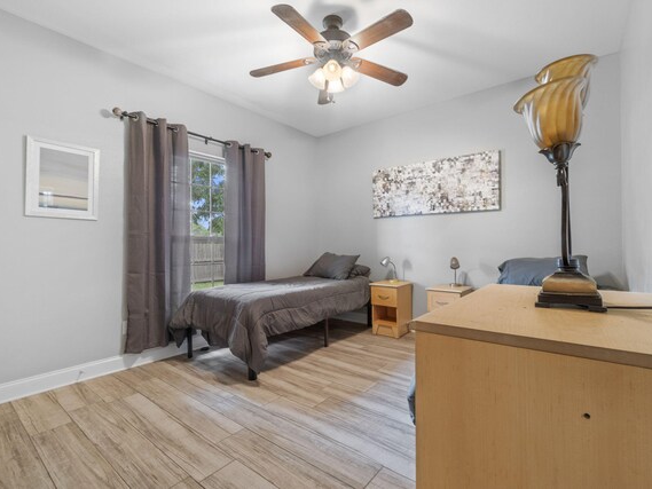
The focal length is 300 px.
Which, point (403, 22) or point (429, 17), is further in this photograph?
point (429, 17)

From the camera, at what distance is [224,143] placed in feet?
10.8

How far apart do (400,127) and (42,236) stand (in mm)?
3600

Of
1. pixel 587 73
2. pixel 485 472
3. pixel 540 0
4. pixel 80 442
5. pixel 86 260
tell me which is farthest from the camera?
pixel 86 260

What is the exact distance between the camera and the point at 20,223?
2167mm

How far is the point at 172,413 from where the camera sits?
1899mm

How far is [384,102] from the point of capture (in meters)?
3.41

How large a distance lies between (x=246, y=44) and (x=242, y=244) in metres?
1.90

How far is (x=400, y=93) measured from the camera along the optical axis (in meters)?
3.19

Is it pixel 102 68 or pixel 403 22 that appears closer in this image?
pixel 403 22

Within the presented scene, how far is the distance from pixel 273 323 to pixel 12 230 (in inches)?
75.1

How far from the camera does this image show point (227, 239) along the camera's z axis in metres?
3.31

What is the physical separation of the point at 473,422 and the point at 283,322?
2.07m

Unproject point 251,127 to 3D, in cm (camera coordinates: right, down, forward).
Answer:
(-89, -140, 364)

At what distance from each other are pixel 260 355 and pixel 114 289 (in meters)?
1.40

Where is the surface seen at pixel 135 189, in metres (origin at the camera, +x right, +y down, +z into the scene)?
(-1.61, -0.47, 2.62)

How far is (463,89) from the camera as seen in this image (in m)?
3.13

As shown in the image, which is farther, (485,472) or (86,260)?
(86,260)

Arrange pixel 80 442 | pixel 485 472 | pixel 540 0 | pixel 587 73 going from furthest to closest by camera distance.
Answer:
pixel 540 0, pixel 80 442, pixel 587 73, pixel 485 472

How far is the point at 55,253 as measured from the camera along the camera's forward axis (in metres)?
2.31

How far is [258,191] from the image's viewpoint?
356 centimetres

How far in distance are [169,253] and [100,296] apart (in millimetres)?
600

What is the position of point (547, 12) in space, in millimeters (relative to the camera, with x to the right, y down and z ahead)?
(1531, -1609, 2054)
